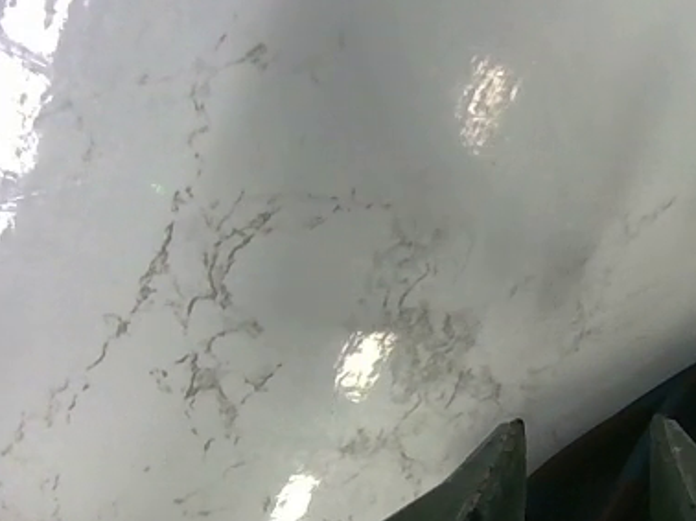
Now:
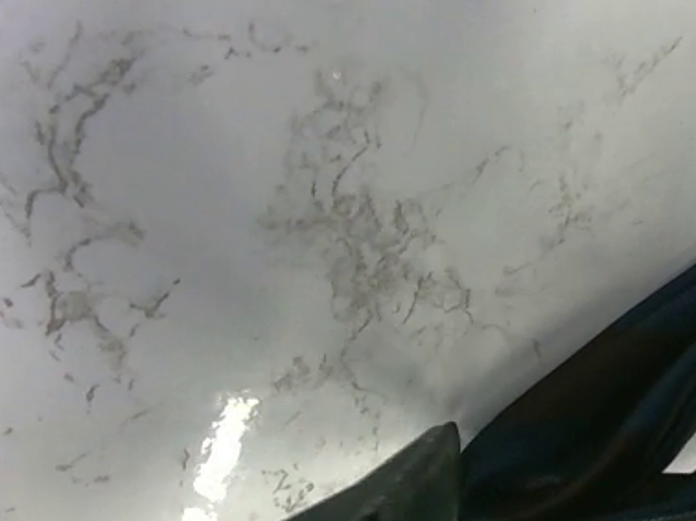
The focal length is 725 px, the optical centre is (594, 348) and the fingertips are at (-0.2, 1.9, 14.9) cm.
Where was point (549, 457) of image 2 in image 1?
[558, 520]
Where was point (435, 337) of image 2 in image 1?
[469, 421]
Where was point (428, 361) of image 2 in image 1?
[462, 440]
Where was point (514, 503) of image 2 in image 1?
out of view
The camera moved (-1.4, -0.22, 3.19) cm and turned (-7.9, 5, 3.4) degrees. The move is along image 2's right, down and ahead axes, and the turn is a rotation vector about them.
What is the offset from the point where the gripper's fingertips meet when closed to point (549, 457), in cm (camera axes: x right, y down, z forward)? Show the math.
Match in image 1: (558, 520)
Lens distortion: small
Corrected for the turn = (558, 520) rotated by (7.9, -5, -3.4) degrees = (503, 422)
Shift in x = 503 - 549 = -46 px
Pixels from centre = 503 - 594 = -91 px
Depth = (focal length * move right - pixels from centre * move ahead) / shift = (725 * (-1.4) - (-91) * 3.19) / (-46) = (-1015 - (-290.29)) / (-46) = -724.71 / (-46) = 15.8 cm
Right of the camera = (x - centre x) * depth / focal length = (549 - 594) * 15.8 / 725 = -1.0 cm
Down from the camera = (y - centre y) * depth / focal length = (457 - 348) * 15.8 / 725 = 2.4 cm
Offset = (right, down, depth) - fingertips = (-1.0, 2.4, 15.8) - (-0.2, 1.9, 14.9) = (-0.8, 0.5, 0.9) cm
Would the fingertips close on that exact spot? yes
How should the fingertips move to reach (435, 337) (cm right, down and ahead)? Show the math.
Match in image 1: (469, 421)
Lens distortion: small
Corrected for the turn = (469, 421) rotated by (7.9, -5, -3.4) degrees = (405, 330)
Shift in x = 405 - 435 = -30 px
Pixels from centre = 405 - 594 = -189 px
Depth = (focal length * move right - pixels from centre * move ahead) / shift = (725 * (-1.4) - (-189) * 3.19) / (-30) = (-1015 - (-602.91)) / (-30) = -412.09 / (-30) = 13.7 cm
Right of the camera = (x - centre x) * depth / focal length = (435 - 594) * 13.7 / 725 = -3.0 cm
Down from the camera = (y - centre y) * depth / focal length = (337 - 348) * 13.7 / 725 = -0.2 cm
Offset = (right, down, depth) - fingertips = (-3.0, -0.2, 13.7) - (-0.2, 1.9, 14.9) = (-2.8, -2.1, -1.2) cm
Would the fingertips close on that exact spot? no
